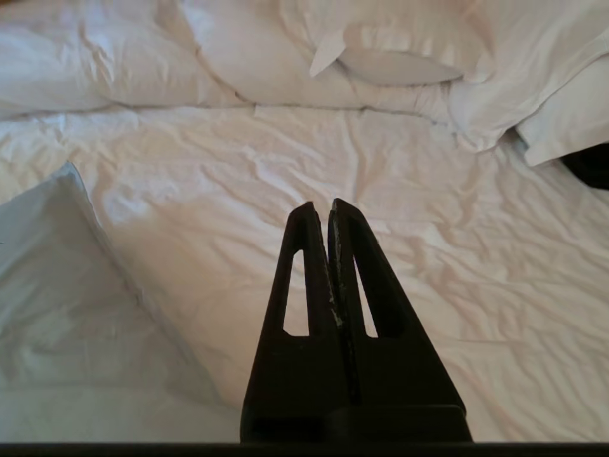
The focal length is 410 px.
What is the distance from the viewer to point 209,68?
42.59 inches

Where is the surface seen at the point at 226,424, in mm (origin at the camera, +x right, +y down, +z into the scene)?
(-78, 192, 397)

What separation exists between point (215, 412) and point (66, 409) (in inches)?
5.29

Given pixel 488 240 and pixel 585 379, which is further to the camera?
pixel 488 240

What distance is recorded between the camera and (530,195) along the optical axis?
3.015 ft

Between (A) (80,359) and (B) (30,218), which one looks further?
(B) (30,218)

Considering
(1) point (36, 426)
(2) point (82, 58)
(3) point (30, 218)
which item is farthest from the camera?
(2) point (82, 58)

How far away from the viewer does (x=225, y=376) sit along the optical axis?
56.8cm

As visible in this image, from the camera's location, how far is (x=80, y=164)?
0.890 m

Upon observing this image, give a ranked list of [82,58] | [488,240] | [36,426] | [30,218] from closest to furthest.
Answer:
1. [36,426]
2. [30,218]
3. [488,240]
4. [82,58]

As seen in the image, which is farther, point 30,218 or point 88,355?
point 30,218

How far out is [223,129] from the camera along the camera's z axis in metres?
1.046

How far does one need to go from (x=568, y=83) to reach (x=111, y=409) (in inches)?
42.34

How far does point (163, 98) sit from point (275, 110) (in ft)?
0.970

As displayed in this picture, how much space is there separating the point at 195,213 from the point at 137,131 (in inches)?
13.76

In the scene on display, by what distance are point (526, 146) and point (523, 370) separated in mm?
679

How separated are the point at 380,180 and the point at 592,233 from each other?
1.449 ft

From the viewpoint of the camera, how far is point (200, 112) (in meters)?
1.089

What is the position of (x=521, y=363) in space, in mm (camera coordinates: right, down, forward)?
(321, 200, 610)

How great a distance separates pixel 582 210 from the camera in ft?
2.932

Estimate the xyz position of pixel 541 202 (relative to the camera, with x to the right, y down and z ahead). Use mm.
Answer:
(518, -57, 906)

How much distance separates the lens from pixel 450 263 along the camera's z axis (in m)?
0.748

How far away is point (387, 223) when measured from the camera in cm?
82.0
